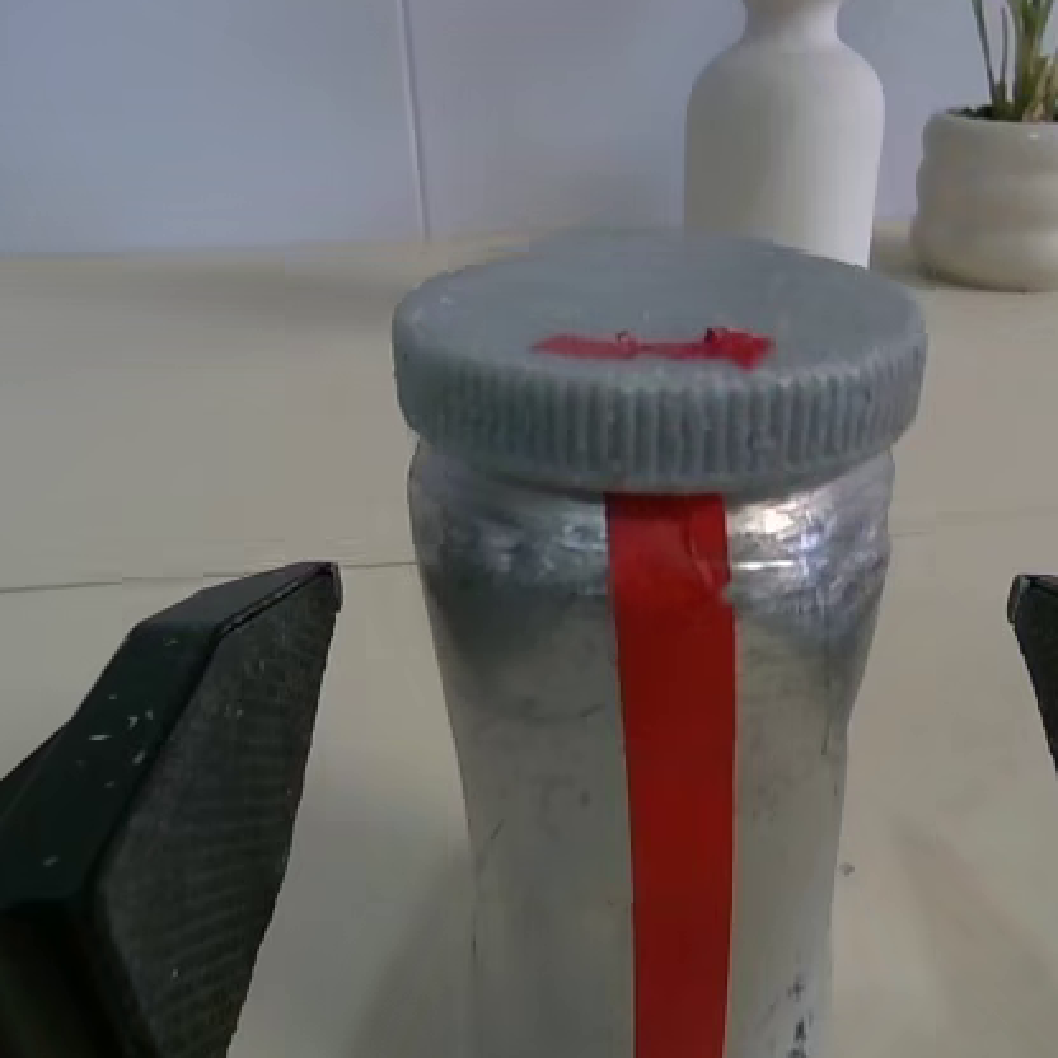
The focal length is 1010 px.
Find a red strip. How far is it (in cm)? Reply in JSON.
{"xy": [670, 542], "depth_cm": 7.6}
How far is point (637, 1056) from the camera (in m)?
0.104
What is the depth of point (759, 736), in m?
0.086
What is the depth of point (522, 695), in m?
0.086
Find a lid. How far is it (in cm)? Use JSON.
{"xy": [596, 359], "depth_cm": 7.5}
